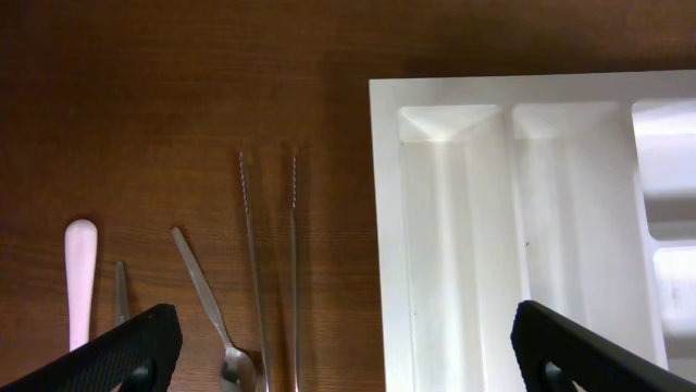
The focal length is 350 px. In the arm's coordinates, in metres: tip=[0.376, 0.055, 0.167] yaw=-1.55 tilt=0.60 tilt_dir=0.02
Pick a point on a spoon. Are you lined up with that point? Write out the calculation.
Spoon: pixel (237, 374)
Where the gripper would land if lowered straight down: (346, 274)
Error right in the image ~ -0.079 m
Error up in the image ~ -0.072 m
Image right, in the arm's axes = (cos(yaw), sin(yaw)) = (cos(-1.55), sin(-1.55)) = (0.021, -1.000)
Image up, in the arm's axes = (-sin(yaw), cos(yaw)) = (1.000, 0.021)
Move = error right * image right + error up * image up = -0.079 * (0.021, -1.000) + (-0.072) * (1.000, 0.021) = (-0.074, 0.077) m
New position = tip + move = (0.376, 0.055) + (-0.074, 0.077) = (0.302, 0.132) m
Distance to move = sqrt((-0.074)**2 + 0.077**2) = 0.107 m
Lined up (within 0.02 m)? 0.107 >= 0.02, so no
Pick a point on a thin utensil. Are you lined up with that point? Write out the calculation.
Thin utensil: pixel (247, 210)
Where the gripper would land if lowered straight down: (346, 274)
Error right in the image ~ -0.077 m
Error up in the image ~ 0.048 m
Image right, in the arm's axes = (cos(yaw), sin(yaw)) = (cos(-1.55), sin(-1.55)) = (0.021, -1.000)
Image up, in the arm's axes = (-sin(yaw), cos(yaw)) = (1.000, 0.021)
Move = error right * image right + error up * image up = -0.077 * (0.021, -1.000) + 0.048 * (1.000, 0.021) = (0.046, 0.078) m
New position = tip + move = (0.376, 0.055) + (0.046, 0.078) = (0.422, 0.133) m
Distance to move = sqrt(0.046**2 + 0.078**2) = 0.091 m
Lined up (within 0.02 m)? 0.091 >= 0.02, so no
